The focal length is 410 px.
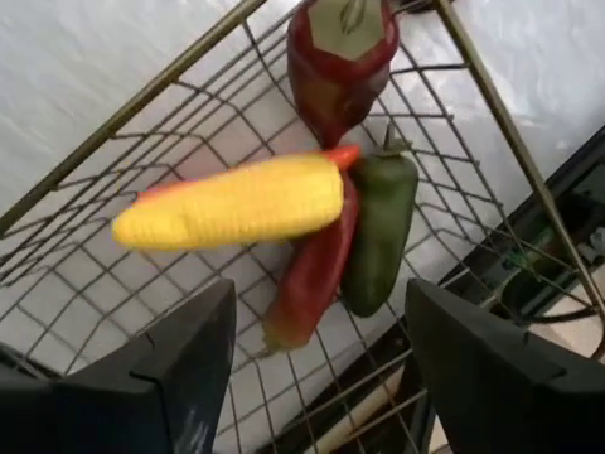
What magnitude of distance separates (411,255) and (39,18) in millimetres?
271

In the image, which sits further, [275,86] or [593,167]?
[593,167]

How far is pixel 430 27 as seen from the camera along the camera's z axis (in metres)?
0.241

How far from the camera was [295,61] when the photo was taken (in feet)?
0.512

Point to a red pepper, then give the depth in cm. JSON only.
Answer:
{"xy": [309, 280], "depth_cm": 24.3}

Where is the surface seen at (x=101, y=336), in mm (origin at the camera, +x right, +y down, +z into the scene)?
(-149, 81, 295)

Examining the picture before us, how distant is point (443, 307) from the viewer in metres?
0.087

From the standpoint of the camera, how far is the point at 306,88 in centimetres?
16.5

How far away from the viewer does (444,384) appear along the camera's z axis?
86 millimetres

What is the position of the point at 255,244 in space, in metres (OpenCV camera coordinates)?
(-0.033, 0.012, 0.279)

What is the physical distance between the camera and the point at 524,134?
27.0 cm

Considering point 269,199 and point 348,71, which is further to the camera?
point 269,199

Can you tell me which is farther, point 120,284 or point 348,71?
point 120,284

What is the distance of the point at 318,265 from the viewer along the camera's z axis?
23.9 cm

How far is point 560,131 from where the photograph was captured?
0.271 m

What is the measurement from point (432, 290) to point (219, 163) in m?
0.189

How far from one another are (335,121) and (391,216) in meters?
0.072
